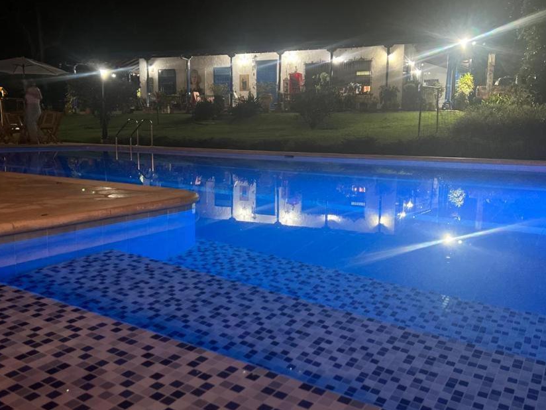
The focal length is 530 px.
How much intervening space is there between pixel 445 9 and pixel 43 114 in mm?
16025

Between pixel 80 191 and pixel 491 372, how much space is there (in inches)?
230

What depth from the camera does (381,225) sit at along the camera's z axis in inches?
285

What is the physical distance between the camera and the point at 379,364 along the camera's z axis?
9.79 feet

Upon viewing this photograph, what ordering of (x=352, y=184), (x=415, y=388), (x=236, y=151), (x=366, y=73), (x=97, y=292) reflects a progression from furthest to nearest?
(x=366, y=73)
(x=236, y=151)
(x=352, y=184)
(x=97, y=292)
(x=415, y=388)

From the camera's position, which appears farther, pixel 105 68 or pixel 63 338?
pixel 105 68

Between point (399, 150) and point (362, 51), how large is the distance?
981 centimetres

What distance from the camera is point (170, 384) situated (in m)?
2.41

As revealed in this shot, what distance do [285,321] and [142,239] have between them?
2934mm

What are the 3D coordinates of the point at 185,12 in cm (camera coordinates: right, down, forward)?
(-467, -1020, 2835)

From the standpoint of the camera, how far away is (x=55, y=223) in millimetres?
5348

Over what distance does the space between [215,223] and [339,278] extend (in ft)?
8.86

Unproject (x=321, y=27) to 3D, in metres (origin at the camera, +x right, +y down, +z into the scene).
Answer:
(2.23, -8.22, 24.76)

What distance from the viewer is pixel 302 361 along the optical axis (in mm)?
3041

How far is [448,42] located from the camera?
20857 millimetres

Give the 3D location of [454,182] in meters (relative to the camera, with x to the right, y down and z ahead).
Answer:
(3.82, -0.47, 11.25)

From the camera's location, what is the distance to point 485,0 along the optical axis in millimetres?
19417

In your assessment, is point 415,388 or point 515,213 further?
point 515,213

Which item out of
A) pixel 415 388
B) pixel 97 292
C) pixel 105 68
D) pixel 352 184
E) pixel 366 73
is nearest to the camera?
pixel 415 388

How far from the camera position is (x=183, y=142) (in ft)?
60.0

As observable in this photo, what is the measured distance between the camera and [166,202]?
6.68 m

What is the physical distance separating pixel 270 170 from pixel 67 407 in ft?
35.4
